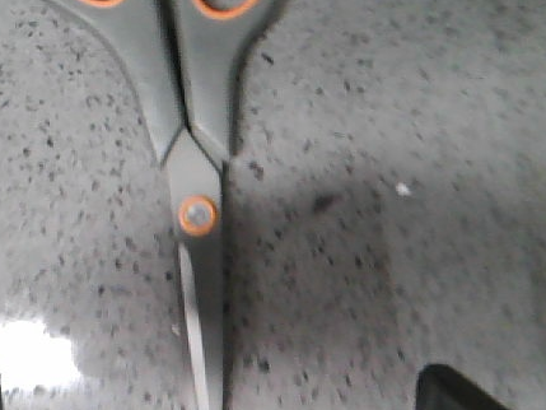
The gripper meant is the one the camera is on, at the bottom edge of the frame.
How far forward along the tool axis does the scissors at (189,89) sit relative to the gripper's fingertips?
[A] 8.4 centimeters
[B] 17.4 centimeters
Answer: [A]
